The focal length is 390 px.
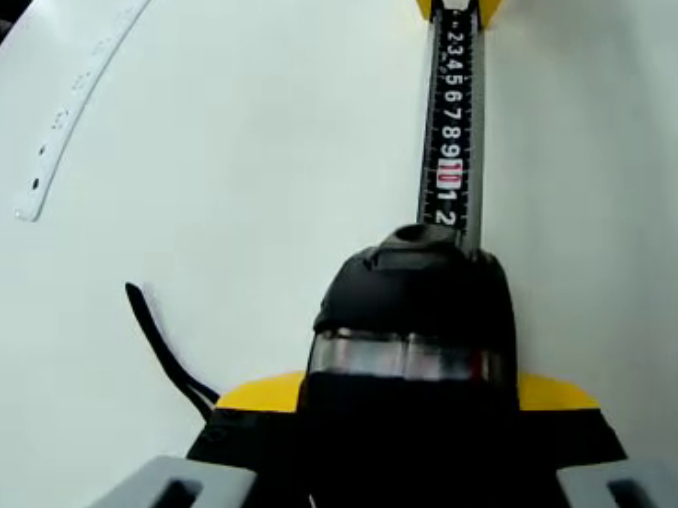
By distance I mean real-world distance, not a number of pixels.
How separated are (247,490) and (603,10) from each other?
0.282 m

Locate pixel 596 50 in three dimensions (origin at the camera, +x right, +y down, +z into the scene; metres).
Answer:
(0.138, -0.111, 0.158)

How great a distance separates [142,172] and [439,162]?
0.176 meters

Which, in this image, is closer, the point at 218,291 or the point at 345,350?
the point at 345,350

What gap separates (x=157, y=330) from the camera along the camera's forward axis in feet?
0.594

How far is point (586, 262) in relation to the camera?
0.135m

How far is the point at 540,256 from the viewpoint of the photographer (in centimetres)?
14.2

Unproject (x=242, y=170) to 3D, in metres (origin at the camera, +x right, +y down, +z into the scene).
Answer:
(-0.051, -0.041, 0.194)

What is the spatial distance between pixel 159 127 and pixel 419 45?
0.169 meters

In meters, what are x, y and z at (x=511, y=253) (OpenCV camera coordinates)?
(0.069, 0.001, 0.146)

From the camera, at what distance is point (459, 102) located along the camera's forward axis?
6.46 inches

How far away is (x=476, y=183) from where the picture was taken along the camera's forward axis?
0.500 ft

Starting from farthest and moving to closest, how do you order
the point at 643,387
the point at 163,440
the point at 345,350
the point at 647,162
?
the point at 163,440, the point at 647,162, the point at 643,387, the point at 345,350

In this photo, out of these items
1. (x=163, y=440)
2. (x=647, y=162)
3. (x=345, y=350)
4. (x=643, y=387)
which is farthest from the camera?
(x=163, y=440)

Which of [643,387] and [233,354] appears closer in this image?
[643,387]

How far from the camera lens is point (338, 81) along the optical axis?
0.194 m

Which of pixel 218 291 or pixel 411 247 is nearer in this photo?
pixel 411 247

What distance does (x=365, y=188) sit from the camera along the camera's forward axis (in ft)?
0.562

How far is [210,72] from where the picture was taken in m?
0.226

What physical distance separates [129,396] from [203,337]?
6.3cm

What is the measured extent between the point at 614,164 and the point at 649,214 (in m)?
0.029

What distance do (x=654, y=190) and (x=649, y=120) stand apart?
41 millimetres

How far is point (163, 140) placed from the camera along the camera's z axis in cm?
21.9
